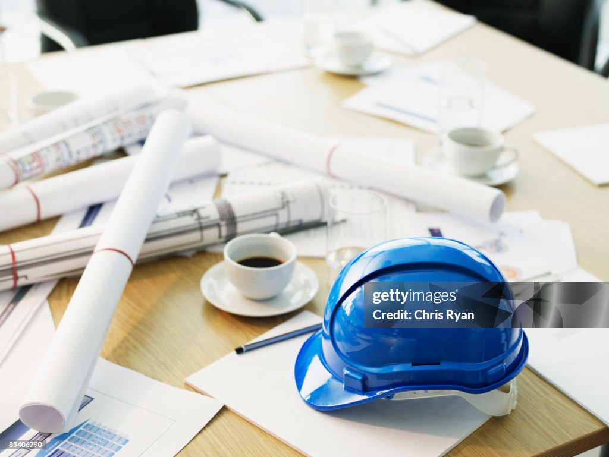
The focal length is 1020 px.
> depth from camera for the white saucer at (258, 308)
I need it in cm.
About 133.6 cm.
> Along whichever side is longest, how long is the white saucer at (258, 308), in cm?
About 15.2 cm.
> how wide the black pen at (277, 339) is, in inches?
About 0.3 in.
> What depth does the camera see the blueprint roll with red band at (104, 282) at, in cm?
About 126.4 cm.
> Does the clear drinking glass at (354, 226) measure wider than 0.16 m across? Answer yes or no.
No.
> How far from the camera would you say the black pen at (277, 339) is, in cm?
About 128.7 cm.
